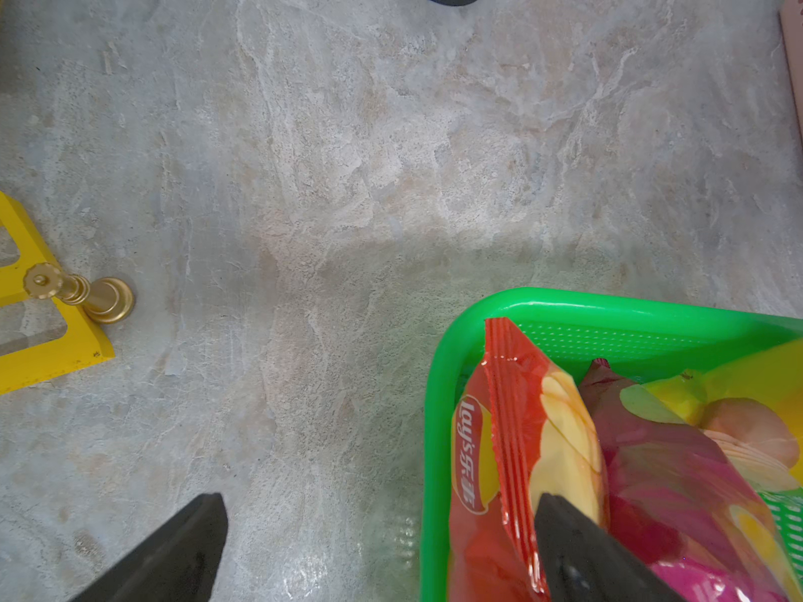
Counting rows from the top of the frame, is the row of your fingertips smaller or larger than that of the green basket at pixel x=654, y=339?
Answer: Larger.
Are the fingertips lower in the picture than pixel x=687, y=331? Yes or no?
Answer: Yes.
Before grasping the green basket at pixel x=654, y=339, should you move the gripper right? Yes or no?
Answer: Yes.
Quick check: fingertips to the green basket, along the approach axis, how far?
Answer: Roughly 0.135 m.
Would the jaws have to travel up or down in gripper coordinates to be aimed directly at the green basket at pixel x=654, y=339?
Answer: Down.
